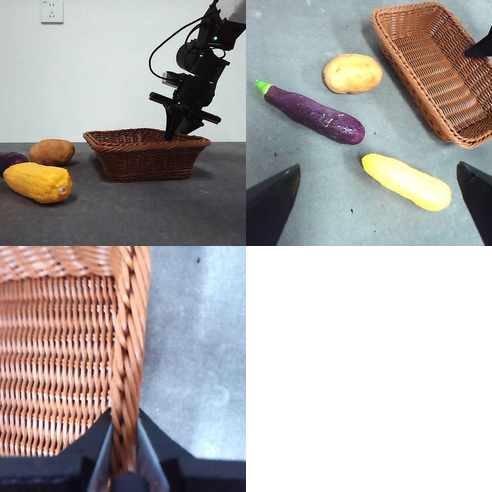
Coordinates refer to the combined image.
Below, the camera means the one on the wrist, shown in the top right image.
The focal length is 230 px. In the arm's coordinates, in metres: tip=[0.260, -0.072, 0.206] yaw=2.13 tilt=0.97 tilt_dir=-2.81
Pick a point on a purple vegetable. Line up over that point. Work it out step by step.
Purple vegetable: pixel (314, 114)
Spot straight below the gripper: (331, 227)
Offset right in the image ≈ -0.043 m
Offset up in the image ≈ 0.132 m
Image right, in the arm's axes = (cos(yaw), sin(yaw)) = (cos(2.13), sin(2.13)) = (-0.531, 0.848)
Image up, in the arm's axes = (-sin(yaw), cos(yaw)) = (-0.848, -0.531)
Move = offset right * image right + offset up * image up = -0.043 * (-0.531, 0.848) + 0.132 * (-0.848, -0.531) = (-0.089, -0.107) m
Target = tip + move = (0.260, -0.072) + (-0.089, -0.107) = (0.171, -0.179) m
Distance to move = sqrt((-0.089)^2 + (-0.107)^2) = 0.139 m
Lined up before moving (within 0.02 m)? 0.139 >= 0.02, so no
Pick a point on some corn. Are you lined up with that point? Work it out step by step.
Corn: pixel (406, 182)
Spot straight below the gripper: (331, 227)
Offset right in the image ≈ 0.086 m
Offset up in the image ≈ 0.052 m
Image right, in the arm's axes = (cos(yaw), sin(yaw)) = (cos(2.13), sin(2.13)) = (-0.531, 0.848)
Image up, in the arm's axes = (-sin(yaw), cos(yaw)) = (-0.848, -0.531)
Move = offset right * image right + offset up * image up = 0.086 * (-0.531, 0.848) + 0.052 * (-0.848, -0.531) = (-0.090, 0.045) m
Target = tip + move = (0.260, -0.072) + (-0.090, 0.045) = (0.170, -0.027) m
Distance to move = sqrt((-0.090)^2 + 0.045^2) = 0.101 m
Lined up (within 0.02 m)? 0.101 >= 0.02, so no
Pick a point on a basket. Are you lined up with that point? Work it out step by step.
Basket: pixel (400, 66)
Spot straight below the gripper: (331, 227)
Offset right in the image ≈ 0.079 m
Offset up in the image ≈ 0.237 m
Image right, in the arm's axes = (cos(yaw), sin(yaw)) = (cos(2.13), sin(2.13)) = (-0.531, 0.848)
Image up, in the arm's axes = (-sin(yaw), cos(yaw)) = (-0.848, -0.531)
Move = offset right * image right + offset up * image up = 0.079 * (-0.531, 0.848) + 0.237 * (-0.848, -0.531) = (-0.243, -0.059) m
Target = tip + move = (0.260, -0.072) + (-0.243, -0.059) = (0.017, -0.131) m
Distance to move = sqrt((-0.243)^2 + (-0.059)^2) = 0.250 m
Lined up (within 0.02 m)? 0.250 >= 0.02, so no
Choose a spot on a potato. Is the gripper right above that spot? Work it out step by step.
Potato: pixel (352, 73)
Spot straight below the gripper: (331, 227)
Offset right in the image ≈ 0.002 m
Offset up in the image ≈ 0.208 m
Image right, in the arm's axes = (cos(yaw), sin(yaw)) = (cos(2.13), sin(2.13)) = (-0.531, 0.848)
Image up, in the arm's axes = (-sin(yaw), cos(yaw)) = (-0.848, -0.531)
Move = offset right * image right + offset up * image up = 0.002 * (-0.531, 0.848) + 0.208 * (-0.848, -0.531) = (-0.177, -0.109) m
Target = tip + move = (0.260, -0.072) + (-0.177, -0.109) = (0.083, -0.181) m
Distance to move = sqrt((-0.177)^2 + (-0.109)^2) = 0.208 m
Lined up (within 0.02 m)? 0.208 >= 0.02, so no
